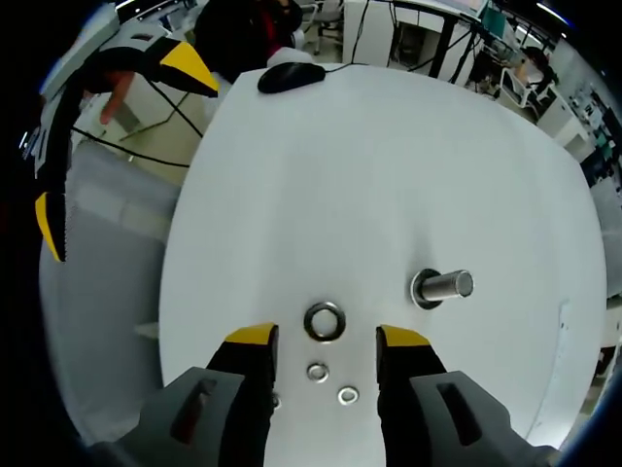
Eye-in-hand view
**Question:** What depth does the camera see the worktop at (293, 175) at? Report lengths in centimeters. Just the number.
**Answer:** 20.7

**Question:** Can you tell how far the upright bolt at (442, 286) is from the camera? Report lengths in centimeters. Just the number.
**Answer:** 11.9

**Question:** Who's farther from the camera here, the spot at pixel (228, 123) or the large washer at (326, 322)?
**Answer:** spot at pixel (228, 123)

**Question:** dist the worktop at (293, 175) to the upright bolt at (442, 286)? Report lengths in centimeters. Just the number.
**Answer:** 17.2

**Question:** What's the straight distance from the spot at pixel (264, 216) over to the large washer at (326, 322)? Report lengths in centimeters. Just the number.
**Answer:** 11.3

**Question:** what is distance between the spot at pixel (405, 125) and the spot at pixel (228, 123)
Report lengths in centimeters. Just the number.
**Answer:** 24.4

